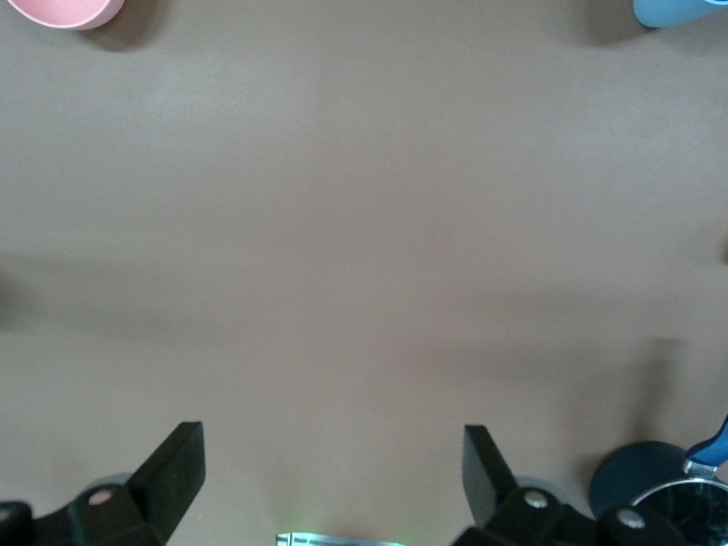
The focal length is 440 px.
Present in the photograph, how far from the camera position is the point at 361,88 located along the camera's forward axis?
19.87 inches

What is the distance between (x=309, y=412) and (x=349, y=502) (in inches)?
6.12

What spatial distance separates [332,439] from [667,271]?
487 mm

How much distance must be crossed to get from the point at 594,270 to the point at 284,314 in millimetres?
394

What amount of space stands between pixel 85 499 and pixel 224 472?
1.956ft

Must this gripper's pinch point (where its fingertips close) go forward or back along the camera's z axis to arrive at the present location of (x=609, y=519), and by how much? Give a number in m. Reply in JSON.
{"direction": "back", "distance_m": 0.068}

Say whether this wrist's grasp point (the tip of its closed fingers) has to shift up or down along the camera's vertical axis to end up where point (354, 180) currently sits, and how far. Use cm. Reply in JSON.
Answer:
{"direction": "up", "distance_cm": 17.3}

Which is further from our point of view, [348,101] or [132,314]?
[132,314]

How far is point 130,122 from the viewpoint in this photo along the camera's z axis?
523mm

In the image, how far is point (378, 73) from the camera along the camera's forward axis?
1.641 feet

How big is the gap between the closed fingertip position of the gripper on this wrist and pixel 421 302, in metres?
0.41

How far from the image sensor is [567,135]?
509mm

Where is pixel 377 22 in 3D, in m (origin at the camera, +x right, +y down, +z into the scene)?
(0.011, -0.282, 0.488)

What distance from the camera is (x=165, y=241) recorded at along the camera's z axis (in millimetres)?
555

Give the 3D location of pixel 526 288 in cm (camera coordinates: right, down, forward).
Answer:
(20.0, 1.7, 55.3)

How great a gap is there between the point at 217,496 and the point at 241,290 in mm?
321

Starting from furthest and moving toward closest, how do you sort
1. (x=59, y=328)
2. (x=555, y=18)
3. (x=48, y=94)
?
(x=59, y=328), (x=48, y=94), (x=555, y=18)

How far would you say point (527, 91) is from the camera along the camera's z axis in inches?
19.64

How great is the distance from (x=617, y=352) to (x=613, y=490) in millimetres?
177

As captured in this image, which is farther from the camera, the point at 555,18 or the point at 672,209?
the point at 672,209

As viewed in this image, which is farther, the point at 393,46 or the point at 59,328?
the point at 59,328

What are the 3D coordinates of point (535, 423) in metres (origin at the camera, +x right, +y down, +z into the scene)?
(0.229, 0.203, 0.596)

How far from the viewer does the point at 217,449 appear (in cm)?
62.4

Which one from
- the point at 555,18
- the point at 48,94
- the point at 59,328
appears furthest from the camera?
the point at 59,328

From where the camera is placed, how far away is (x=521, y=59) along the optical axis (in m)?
0.49

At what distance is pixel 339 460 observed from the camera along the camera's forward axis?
0.62 m

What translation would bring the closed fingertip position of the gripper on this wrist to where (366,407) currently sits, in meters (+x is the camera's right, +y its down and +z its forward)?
(0.011, 0.121, 0.436)
